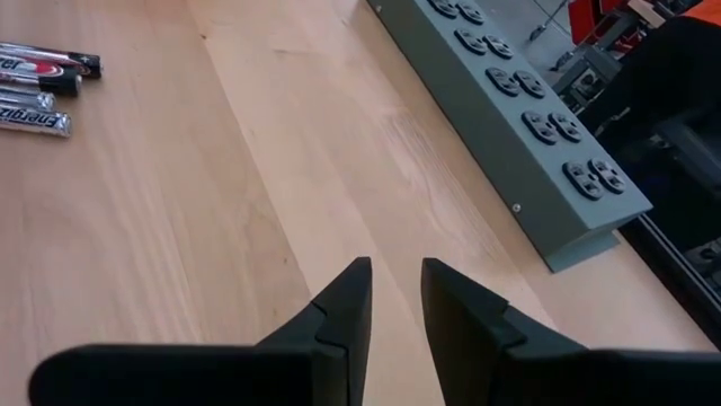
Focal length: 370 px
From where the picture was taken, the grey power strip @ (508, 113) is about 275 mm away.
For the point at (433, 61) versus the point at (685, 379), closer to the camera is the point at (685, 379).
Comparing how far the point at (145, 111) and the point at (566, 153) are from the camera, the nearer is the point at (145, 111).
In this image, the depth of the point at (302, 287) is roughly 168 mm.
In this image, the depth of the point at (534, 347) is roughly 57 mm.
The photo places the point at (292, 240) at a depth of 179 mm.
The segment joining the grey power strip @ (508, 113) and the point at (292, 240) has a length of 194 mm.
